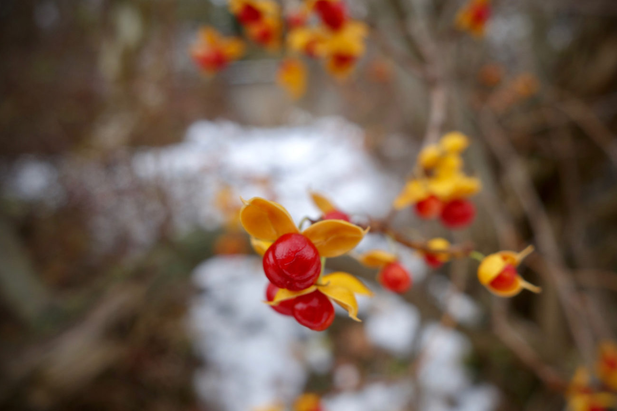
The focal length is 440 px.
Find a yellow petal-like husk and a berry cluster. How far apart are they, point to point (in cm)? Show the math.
Yellow petal-like husk: pixel (334, 237), depth ≈ 5.3 cm
Berry cluster: pixel (303, 263), depth ≈ 5.0 cm
Offset in the image plane ≈ 0.5 cm
Depth offset = 5.3 - 5.0 = 0.3 cm
Total distance = sqrt(offset in the image plane^2 + depth offset^2) = sqrt(0.5^2 + 0.3^2) = 0.6 cm
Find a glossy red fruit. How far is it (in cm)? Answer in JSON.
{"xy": [292, 262], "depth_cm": 5.0}
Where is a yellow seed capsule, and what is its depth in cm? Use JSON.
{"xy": [504, 273], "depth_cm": 6.1}
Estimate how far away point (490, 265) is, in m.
0.06
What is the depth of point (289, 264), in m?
0.05
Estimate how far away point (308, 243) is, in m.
0.05
